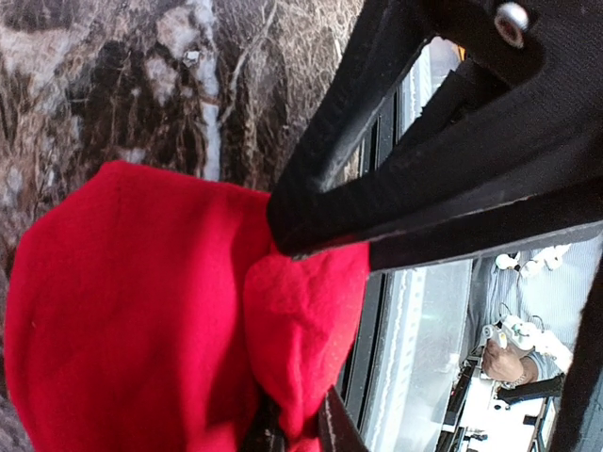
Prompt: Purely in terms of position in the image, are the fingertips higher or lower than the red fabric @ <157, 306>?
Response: Lower.

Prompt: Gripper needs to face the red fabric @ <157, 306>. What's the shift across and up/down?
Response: Left: 3.0 cm, up: 4.4 cm.

